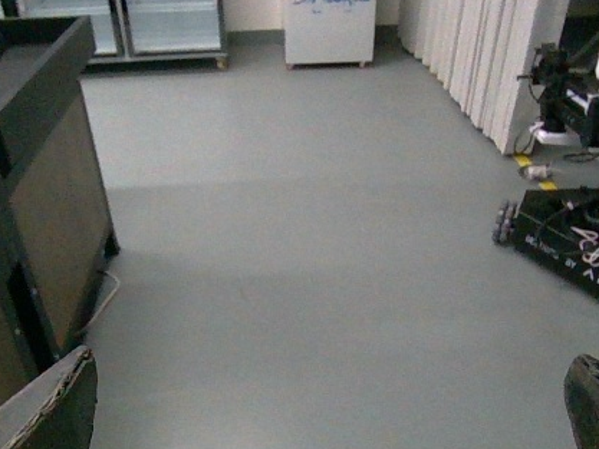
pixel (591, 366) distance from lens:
94 millimeters.
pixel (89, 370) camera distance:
93 millimeters.
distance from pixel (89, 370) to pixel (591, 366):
83 millimeters.
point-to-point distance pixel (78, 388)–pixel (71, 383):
3 millimeters.
